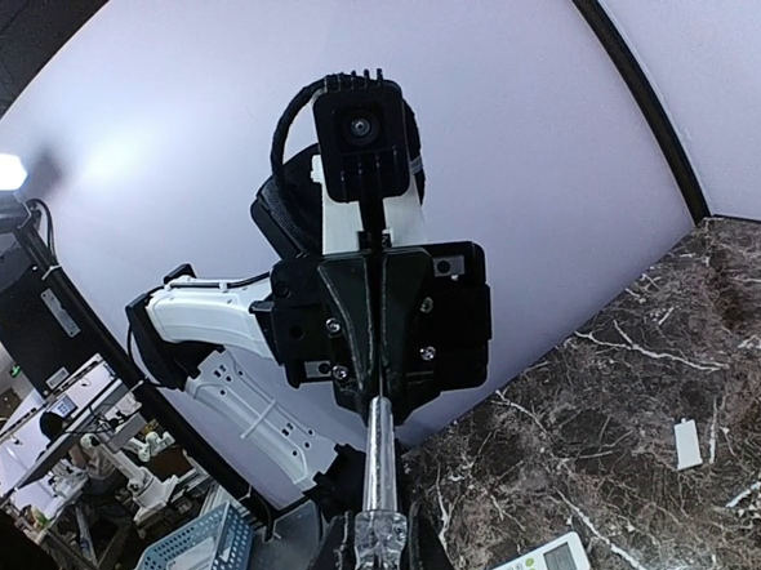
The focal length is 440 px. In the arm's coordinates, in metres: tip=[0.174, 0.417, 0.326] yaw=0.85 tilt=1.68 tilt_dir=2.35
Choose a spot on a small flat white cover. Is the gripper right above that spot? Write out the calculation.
Small flat white cover: at (688, 442)
Going straight down, the gripper lands: below the picture
Gap right in the picture ~ 0.159 m
Gap up in the picture ~ 0.233 m
Picture right, in the arm's axes = (cos(yaw), sin(yaw)) = (cos(0.85), sin(0.85)) = (0.660, 0.751)
Picture up, in the arm's axes = (-sin(yaw), cos(yaw)) = (-0.751, 0.660)
Move = gap right * picture right + gap up * picture up = 0.159 * (0.660, 0.751) + 0.233 * (-0.751, 0.660) = (-0.070, 0.273) m
Goal = tip + move = (0.174, 0.417) + (-0.070, 0.273) = (0.104, 0.690) m
Length of the move = sqrt((-0.070)**2 + 0.273**2) = 0.282 m
Lined up (within 0.02 m)? 0.282 >= 0.02, so no
